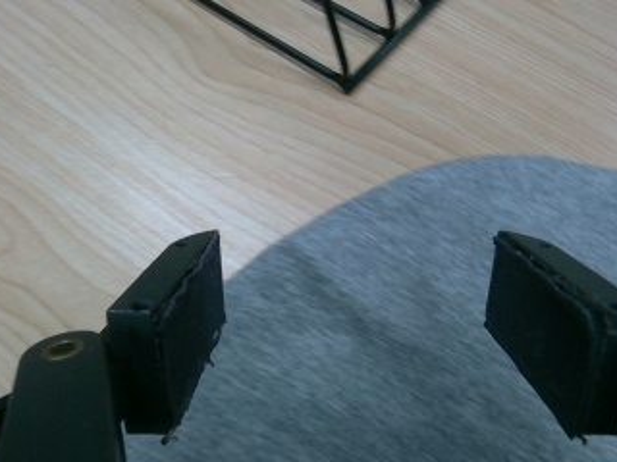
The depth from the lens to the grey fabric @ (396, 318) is 12.2 centimeters.
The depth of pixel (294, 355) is 11.7 centimeters.
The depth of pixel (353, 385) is 11.4 centimeters.
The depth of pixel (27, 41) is 17.4 centimeters.
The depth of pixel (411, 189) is 13.9 centimeters.
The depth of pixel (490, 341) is 12.1 centimeters.
